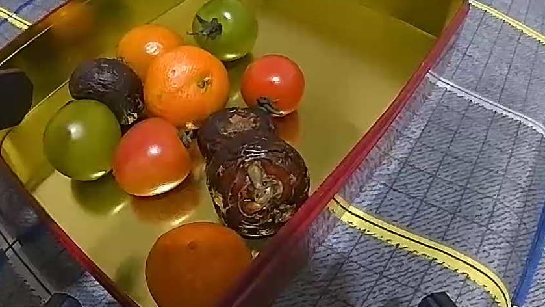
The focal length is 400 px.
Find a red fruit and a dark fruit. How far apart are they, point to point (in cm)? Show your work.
Red fruit: pixel (272, 80), depth ≈ 18.0 cm
Dark fruit: pixel (106, 80), depth ≈ 17.3 cm
Difference across the image ≈ 7.7 cm
Depth difference = 18.0 − 17.3 = 0.7 cm
Total distance = √(difference across the image² + depth difference²) = √(7.7² + 0.7²) = 7.7 cm
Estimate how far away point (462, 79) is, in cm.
21.4
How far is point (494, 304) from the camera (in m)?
0.14
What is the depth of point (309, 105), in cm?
20.4
